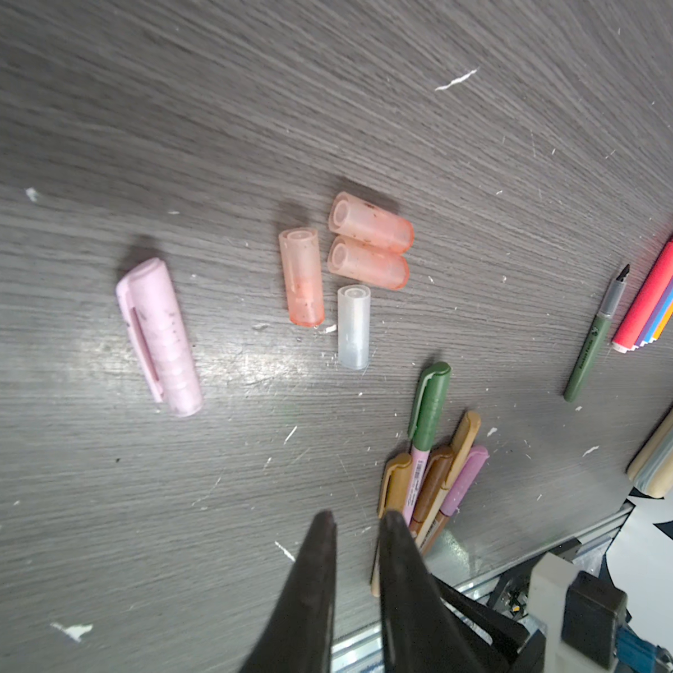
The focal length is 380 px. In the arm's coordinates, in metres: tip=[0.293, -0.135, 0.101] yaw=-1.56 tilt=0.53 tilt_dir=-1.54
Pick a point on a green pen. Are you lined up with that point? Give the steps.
Green pen: at (602, 323)
Going straight down, the gripper lands at: (245, 360)
Gap right in the picture ≈ 0.288 m
Gap up in the picture ≈ -0.052 m, after correcting for the viewing angle (in raw pixels, the point is above the landing spot)
Picture right, in the arm's axes = (cos(yaw), sin(yaw)) = (cos(-1.56), sin(-1.56)) = (0.011, -1.000)
Picture up, in the arm's axes = (-sin(yaw), cos(yaw)) = (1.000, 0.011)
Move = gap right × picture right + gap up × picture up = 0.288 × (0.011, -1.000) + (-0.052) × (1.000, 0.011) = (-0.049, -0.289) m
New position = tip + move = (0.293, -0.135) + (-0.049, -0.289) = (0.244, -0.424) m
Length of the move = √((-0.049)² + (-0.289)²) = 0.293 m
Lined up (within 0.02 m)? 0.293 ≥ 0.02, so no
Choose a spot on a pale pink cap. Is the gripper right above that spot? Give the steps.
Pale pink cap: at (359, 220)
Going straight down, the gripper lands at: (245, 360)
Gap right in the picture ≈ 0.049 m
Gap up in the picture ≈ 0.054 m
Picture right, in the arm's axes = (cos(yaw), sin(yaw)) = (cos(-1.56), sin(-1.56)) = (0.011, -1.000)
Picture up, in the arm's axes = (-sin(yaw), cos(yaw)) = (1.000, 0.011)
Move = gap right × picture right + gap up × picture up = 0.049 × (0.011, -1.000) + 0.054 × (1.000, 0.011) = (0.055, -0.048) m
New position = tip + move = (0.293, -0.135) + (0.055, -0.048) = (0.348, -0.183) m
Length of the move = √(0.055² + (-0.048)²) = 0.073 m
Lined up (within 0.02 m)? 0.073 ≥ 0.02, so no
